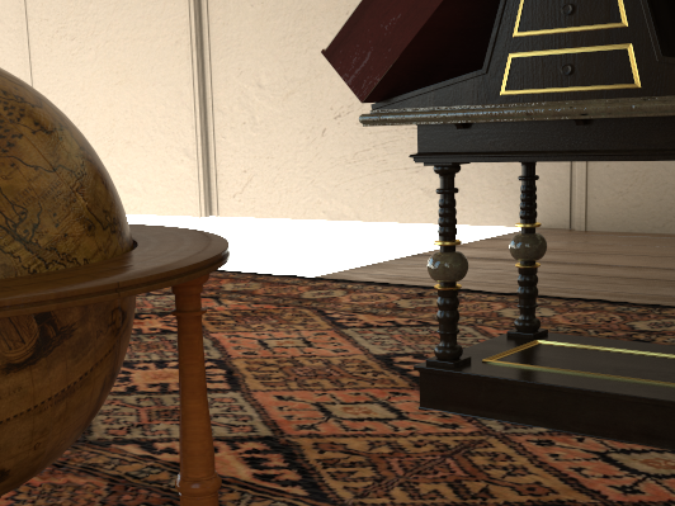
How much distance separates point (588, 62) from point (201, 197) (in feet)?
32.4

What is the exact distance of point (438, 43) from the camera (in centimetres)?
425

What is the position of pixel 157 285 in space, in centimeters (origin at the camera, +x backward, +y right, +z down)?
(-179, -29, 5)

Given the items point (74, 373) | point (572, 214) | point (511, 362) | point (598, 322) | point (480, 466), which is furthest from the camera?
point (572, 214)

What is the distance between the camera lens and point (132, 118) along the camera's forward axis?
13924 millimetres

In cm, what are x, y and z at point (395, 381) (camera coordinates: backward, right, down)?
(-497, 25, 56)

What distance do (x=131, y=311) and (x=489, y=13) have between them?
259 cm

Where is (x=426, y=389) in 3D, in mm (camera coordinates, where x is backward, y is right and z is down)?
(-4484, 352, 543)

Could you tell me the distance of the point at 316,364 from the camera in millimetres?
5336

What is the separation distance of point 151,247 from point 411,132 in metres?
9.64

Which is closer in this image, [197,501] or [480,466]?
[197,501]

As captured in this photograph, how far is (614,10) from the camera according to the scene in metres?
3.75

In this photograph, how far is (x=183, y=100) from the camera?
43.8 ft

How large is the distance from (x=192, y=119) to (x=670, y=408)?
396 inches

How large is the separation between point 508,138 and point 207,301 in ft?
11.4

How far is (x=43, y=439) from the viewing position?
1.94 metres

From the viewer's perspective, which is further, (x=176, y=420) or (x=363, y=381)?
(x=363, y=381)

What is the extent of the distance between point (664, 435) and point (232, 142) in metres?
9.64

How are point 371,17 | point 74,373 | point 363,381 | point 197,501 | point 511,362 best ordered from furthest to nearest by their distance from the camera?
point 363,381
point 511,362
point 371,17
point 197,501
point 74,373

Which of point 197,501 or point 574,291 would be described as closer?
point 197,501

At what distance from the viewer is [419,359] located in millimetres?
5388

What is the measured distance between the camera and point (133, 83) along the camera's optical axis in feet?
45.4

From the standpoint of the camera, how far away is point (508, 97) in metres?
4.01
